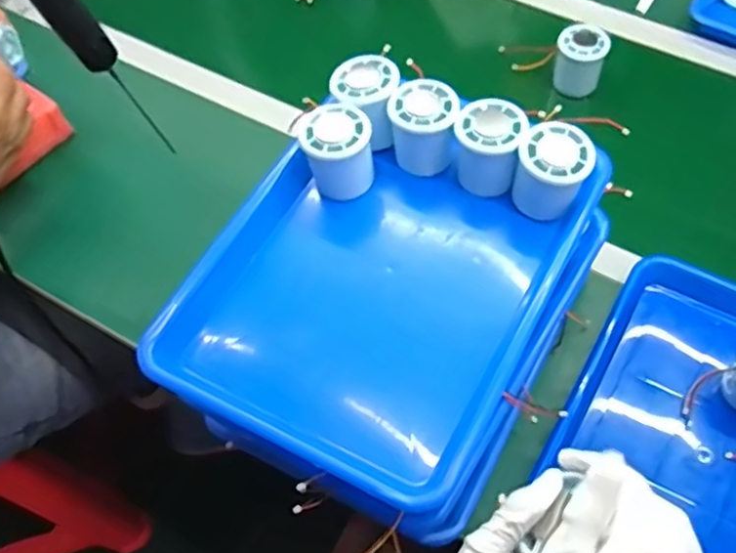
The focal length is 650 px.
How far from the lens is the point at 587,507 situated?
297 mm

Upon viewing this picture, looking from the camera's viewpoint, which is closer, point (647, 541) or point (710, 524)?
point (647, 541)

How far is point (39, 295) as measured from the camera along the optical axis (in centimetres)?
75.9

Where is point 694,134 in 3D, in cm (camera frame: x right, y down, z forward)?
(51.9, -21.9, 102.2)

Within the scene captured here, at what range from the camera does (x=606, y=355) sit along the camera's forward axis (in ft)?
1.933

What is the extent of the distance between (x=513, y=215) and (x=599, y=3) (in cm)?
48.5

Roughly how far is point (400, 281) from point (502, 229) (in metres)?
0.113

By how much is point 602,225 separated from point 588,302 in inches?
3.61

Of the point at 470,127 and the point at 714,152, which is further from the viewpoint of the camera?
the point at 714,152

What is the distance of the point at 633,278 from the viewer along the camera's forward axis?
614 millimetres

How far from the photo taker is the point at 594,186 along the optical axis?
0.521 metres

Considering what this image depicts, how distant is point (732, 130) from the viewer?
0.992 meters

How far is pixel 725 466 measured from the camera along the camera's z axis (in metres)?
0.524

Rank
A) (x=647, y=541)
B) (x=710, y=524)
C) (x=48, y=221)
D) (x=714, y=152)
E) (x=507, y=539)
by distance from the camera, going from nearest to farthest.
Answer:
(x=647, y=541), (x=507, y=539), (x=710, y=524), (x=48, y=221), (x=714, y=152)

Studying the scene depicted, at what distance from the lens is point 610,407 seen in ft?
1.853

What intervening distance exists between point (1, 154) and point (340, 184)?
1.211ft

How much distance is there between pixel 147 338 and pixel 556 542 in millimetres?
328

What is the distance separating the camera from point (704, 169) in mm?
1022

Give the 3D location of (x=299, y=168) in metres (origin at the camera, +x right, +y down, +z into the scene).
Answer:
(-0.055, -0.087, 0.576)

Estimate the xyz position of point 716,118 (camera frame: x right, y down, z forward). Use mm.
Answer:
(543, -239, 1002)

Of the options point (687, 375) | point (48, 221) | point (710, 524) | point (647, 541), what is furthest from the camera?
point (48, 221)

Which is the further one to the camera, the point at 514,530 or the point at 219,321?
the point at 219,321

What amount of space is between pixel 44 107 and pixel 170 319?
1.388 feet
